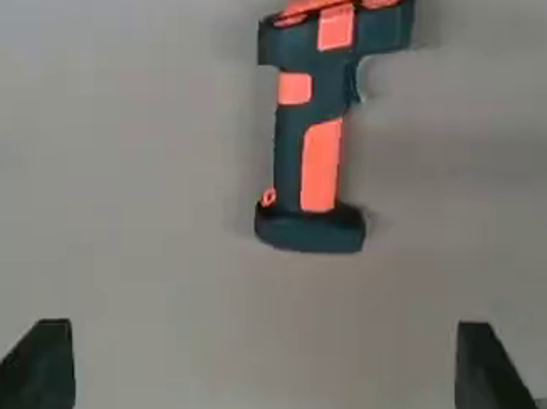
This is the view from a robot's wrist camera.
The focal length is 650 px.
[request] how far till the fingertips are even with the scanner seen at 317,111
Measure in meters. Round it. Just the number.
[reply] 0.28
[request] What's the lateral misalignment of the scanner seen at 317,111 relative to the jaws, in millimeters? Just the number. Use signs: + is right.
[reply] 13
